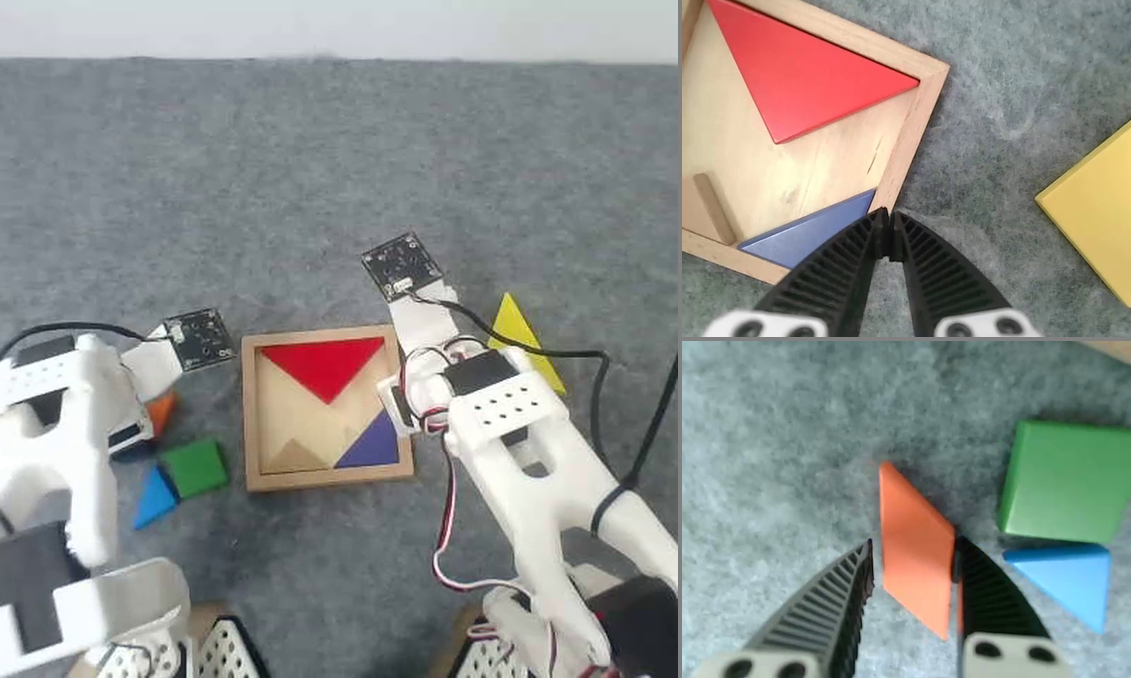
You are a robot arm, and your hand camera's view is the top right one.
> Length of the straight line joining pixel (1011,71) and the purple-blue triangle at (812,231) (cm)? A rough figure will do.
About 12 cm apart.
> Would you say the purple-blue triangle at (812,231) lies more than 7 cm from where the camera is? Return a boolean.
True
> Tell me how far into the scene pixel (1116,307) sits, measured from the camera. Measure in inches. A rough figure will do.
Pixel (1116,307) sits about 6 in away.
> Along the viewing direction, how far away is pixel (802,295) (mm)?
83 mm from the camera.
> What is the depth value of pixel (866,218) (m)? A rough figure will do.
Pixel (866,218) sits about 0.12 m away.
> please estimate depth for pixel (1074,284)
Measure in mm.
I'd say 158 mm.
